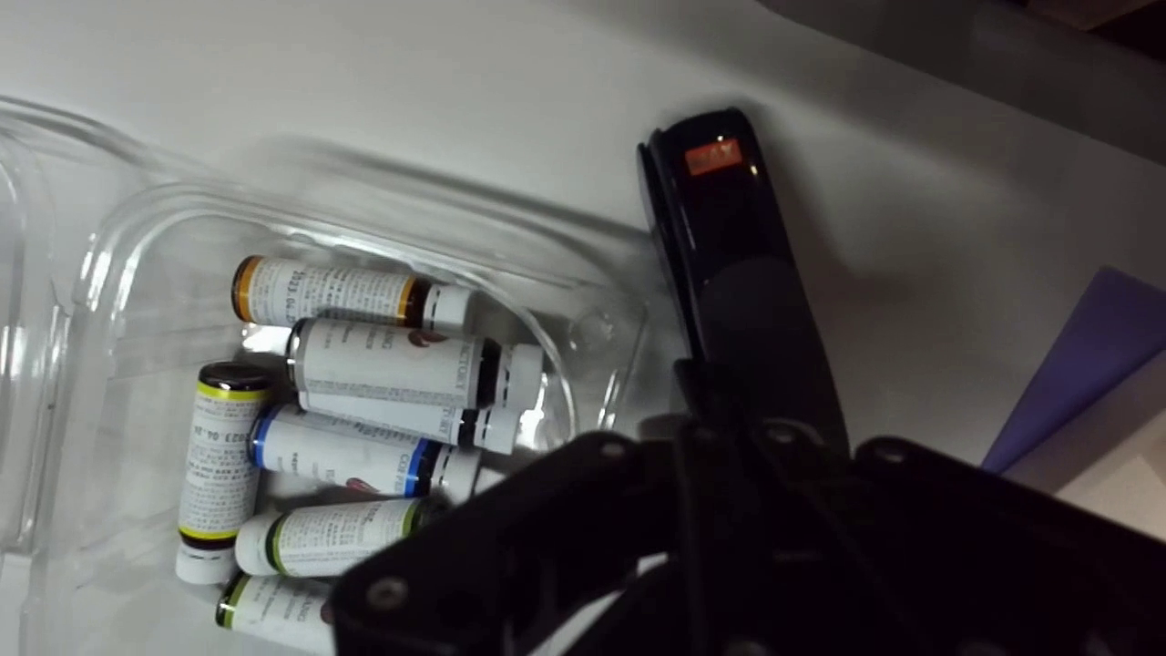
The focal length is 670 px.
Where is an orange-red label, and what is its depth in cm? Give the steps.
Pixel: (714, 157)
Edges: (687, 163), (739, 149)
Apparent size = √((739 − 687)² + (163 − 149)²) = 54 px
Physical size ≈ 1.5 cm
Distance from the camera = focal length × physical size ÷ apparent size = 670 × 1.5 ÷ 54 = 18.6 cm
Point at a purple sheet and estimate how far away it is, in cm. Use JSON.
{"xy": [1088, 364], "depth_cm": 24.0}
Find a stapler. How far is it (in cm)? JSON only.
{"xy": [720, 228], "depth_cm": 18.6}
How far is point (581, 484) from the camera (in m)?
0.109
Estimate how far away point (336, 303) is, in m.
0.221
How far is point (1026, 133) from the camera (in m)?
0.230
